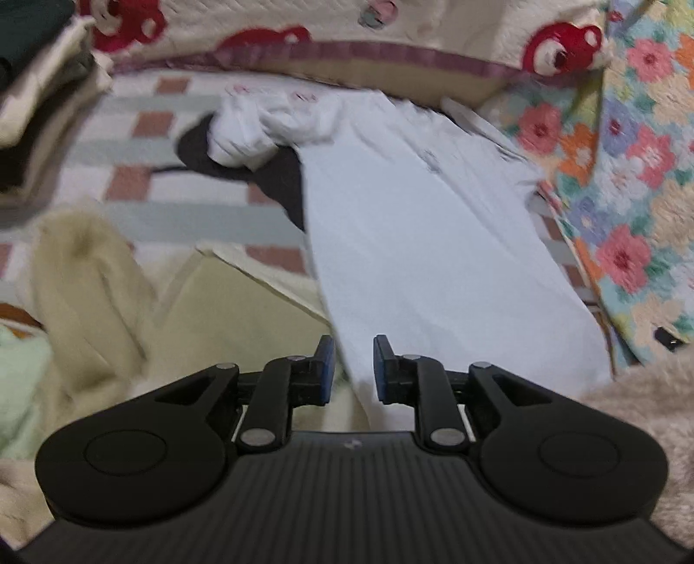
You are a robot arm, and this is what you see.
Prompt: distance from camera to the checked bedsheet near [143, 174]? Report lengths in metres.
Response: 0.37

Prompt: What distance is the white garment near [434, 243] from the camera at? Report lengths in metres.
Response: 0.47

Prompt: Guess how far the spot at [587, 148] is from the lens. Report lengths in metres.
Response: 0.67

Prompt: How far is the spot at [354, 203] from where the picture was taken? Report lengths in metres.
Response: 0.45

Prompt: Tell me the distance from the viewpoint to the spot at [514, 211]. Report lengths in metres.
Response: 0.61

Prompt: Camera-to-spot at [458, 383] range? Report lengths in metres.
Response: 0.09

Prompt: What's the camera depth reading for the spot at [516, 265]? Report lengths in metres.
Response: 0.51

